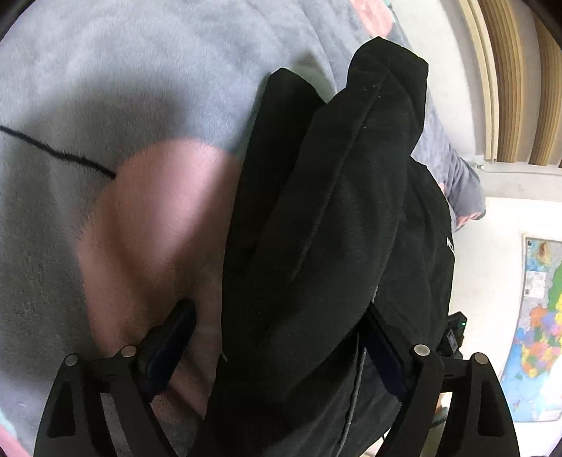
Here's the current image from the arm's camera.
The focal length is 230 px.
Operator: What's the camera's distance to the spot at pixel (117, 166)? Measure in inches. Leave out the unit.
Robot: 2.7
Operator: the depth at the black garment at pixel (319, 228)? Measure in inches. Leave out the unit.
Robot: 3.2
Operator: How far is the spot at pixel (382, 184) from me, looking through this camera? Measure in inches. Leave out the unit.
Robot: 3.5
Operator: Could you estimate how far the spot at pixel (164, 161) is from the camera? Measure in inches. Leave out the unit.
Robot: 3.3
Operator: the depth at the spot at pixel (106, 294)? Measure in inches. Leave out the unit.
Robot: 2.6
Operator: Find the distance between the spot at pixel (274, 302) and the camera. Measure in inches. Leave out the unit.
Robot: 3.1
